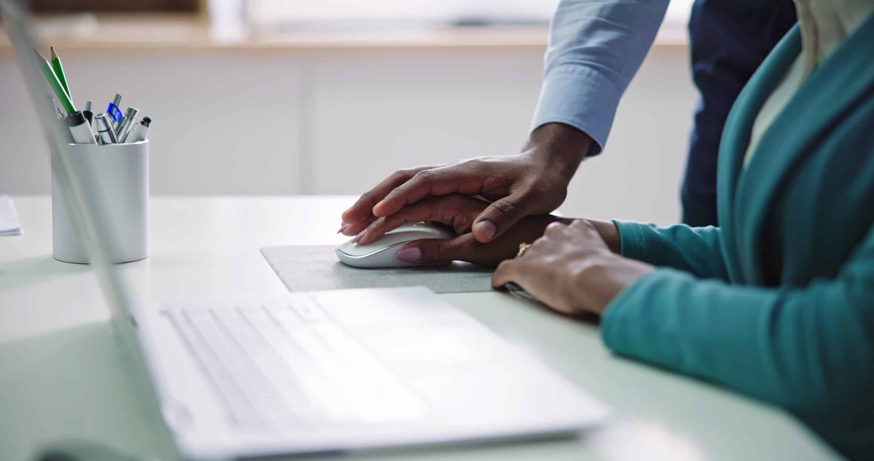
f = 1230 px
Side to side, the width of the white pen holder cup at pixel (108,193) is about three inches.
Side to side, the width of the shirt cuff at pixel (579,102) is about three inches.
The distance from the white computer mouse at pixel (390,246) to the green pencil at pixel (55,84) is twelve inches.
